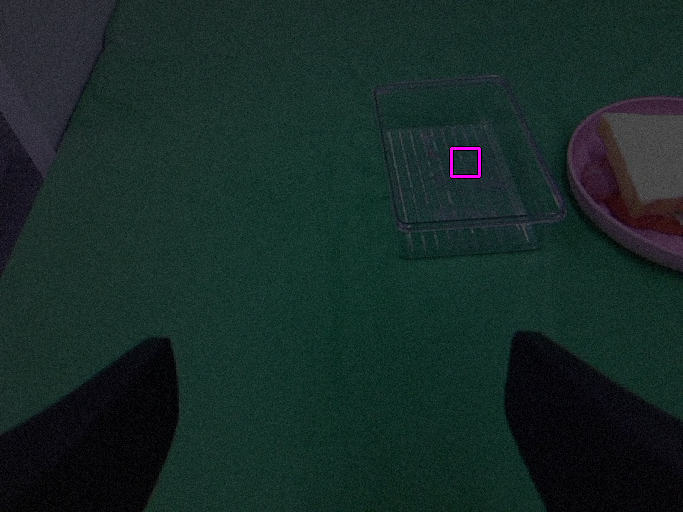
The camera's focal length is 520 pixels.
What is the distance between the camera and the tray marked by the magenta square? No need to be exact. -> 520 millimetres.
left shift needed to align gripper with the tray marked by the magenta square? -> No.
